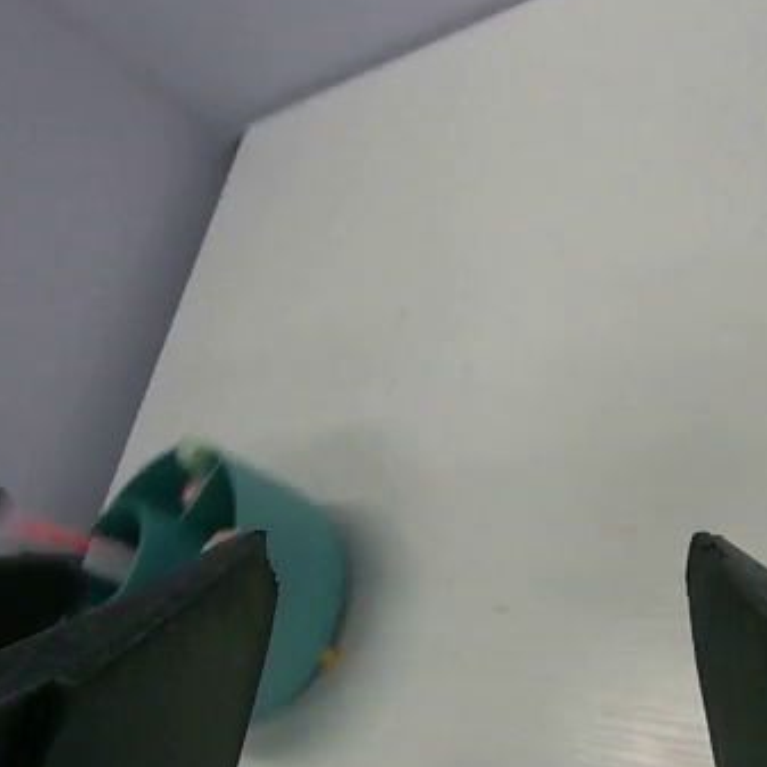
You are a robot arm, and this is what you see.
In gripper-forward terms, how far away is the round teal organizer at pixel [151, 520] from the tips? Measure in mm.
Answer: 179 mm
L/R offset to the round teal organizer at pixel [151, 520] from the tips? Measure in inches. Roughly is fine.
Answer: left by 7 in
